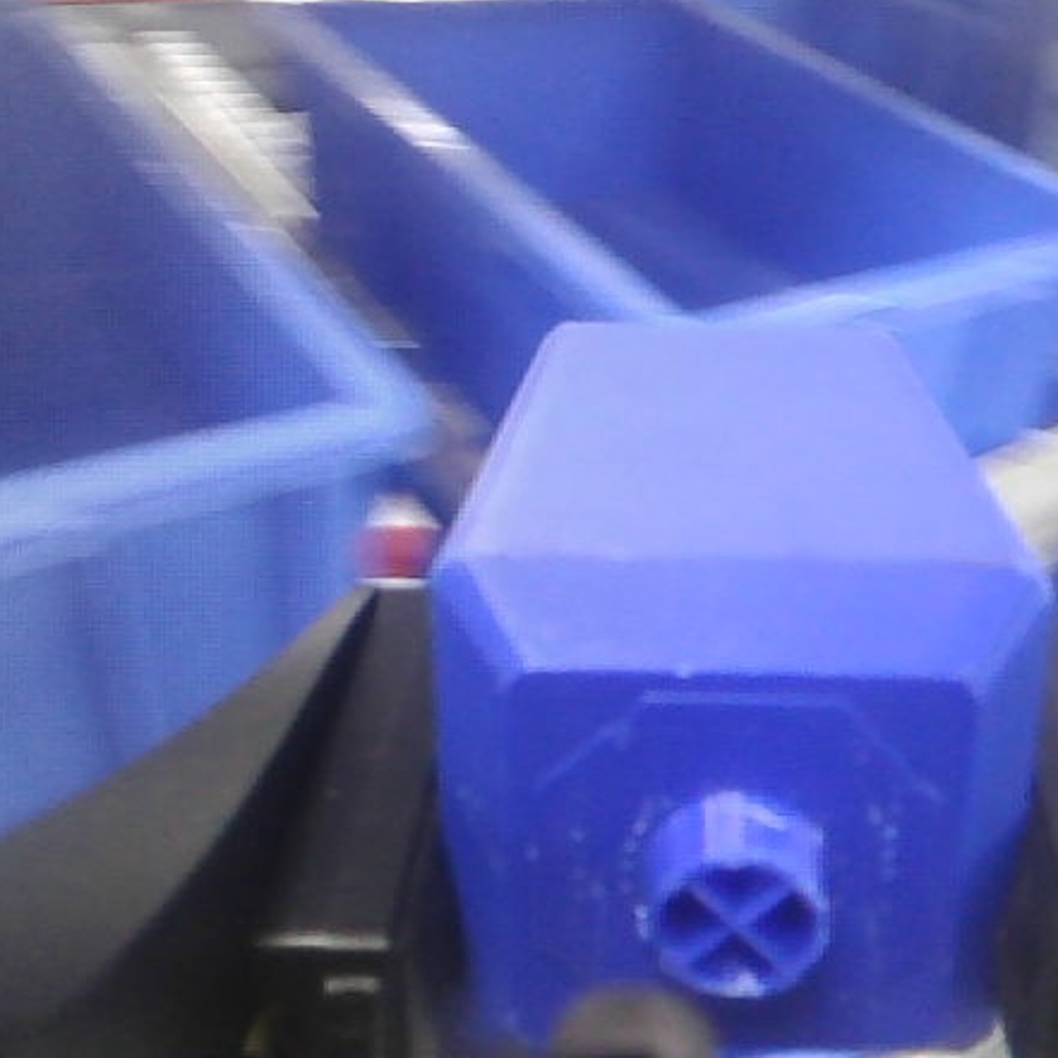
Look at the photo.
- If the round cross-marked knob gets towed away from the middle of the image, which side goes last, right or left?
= left
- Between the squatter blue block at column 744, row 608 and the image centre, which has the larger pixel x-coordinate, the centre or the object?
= the object
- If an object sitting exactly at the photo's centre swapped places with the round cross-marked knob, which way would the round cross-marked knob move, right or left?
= left
